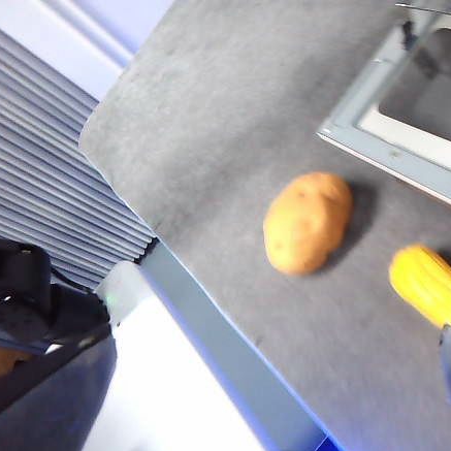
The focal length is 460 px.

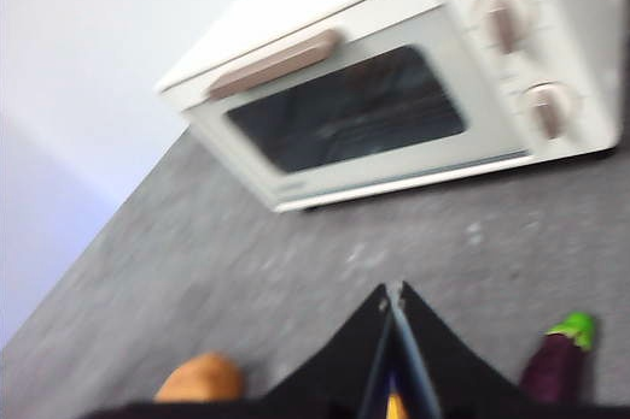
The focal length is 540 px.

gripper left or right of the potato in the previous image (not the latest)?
left
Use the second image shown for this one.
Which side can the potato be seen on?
left
